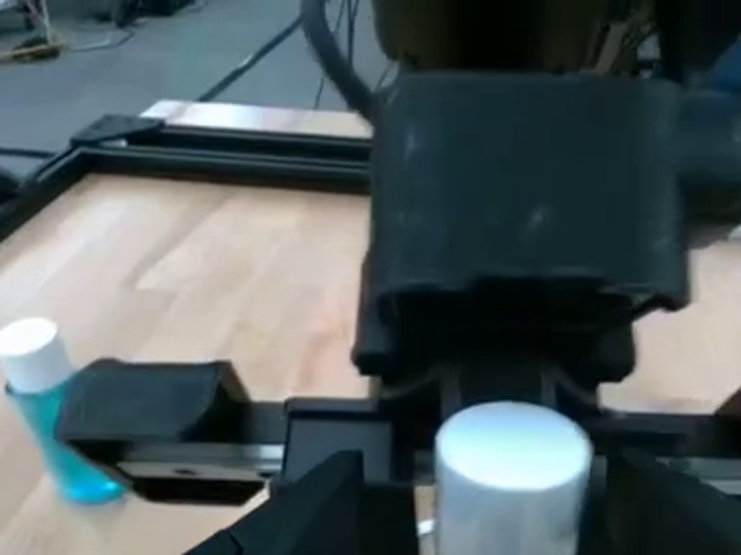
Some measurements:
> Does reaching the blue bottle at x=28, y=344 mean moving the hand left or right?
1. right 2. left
2. left
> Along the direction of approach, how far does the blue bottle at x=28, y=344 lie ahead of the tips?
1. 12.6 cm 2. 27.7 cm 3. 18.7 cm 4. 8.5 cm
1. 12.6 cm
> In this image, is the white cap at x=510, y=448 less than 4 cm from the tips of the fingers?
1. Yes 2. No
1. Yes
